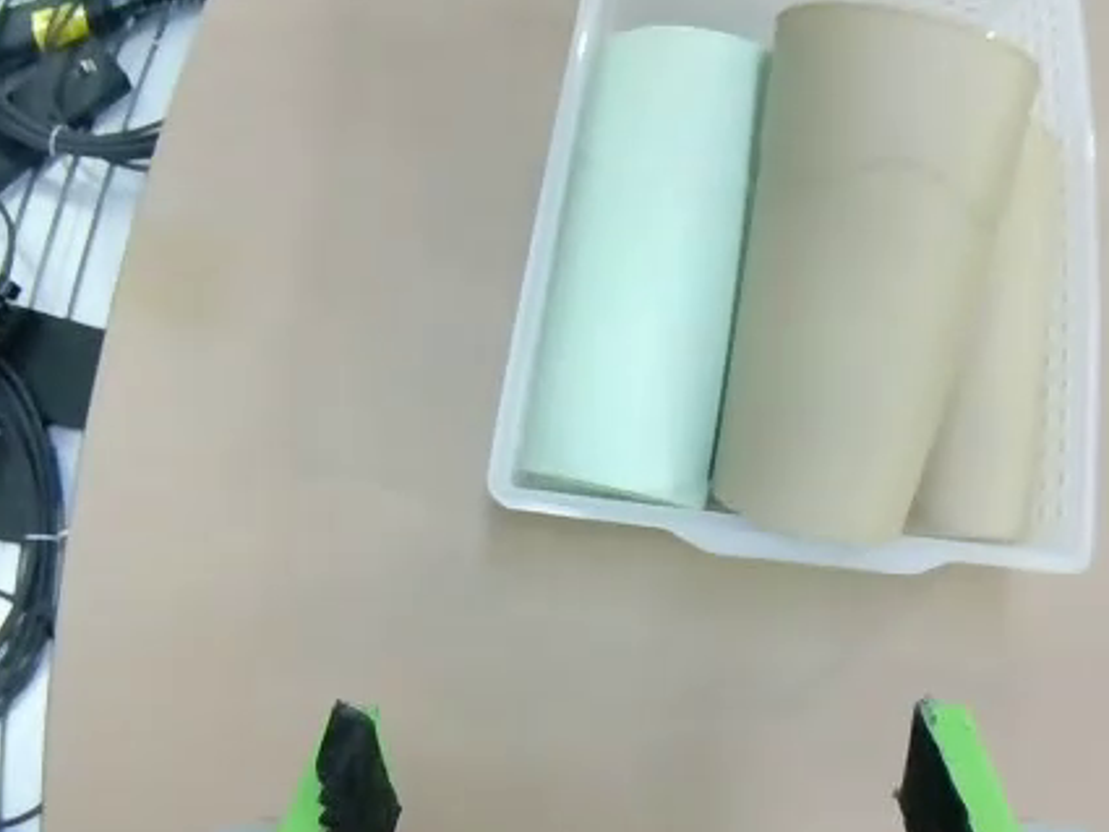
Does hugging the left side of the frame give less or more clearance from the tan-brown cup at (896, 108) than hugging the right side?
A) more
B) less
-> A
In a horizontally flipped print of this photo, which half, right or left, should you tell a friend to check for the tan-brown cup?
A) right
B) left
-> B
